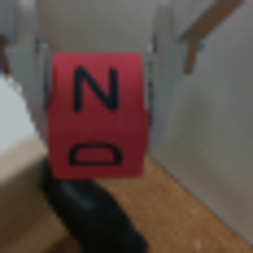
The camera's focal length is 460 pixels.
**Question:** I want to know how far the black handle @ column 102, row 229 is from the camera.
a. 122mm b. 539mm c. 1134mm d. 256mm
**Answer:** d

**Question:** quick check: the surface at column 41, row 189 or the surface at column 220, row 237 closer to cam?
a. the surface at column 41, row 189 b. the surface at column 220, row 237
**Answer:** a

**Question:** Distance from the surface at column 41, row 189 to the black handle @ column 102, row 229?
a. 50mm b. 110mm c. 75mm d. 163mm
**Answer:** a

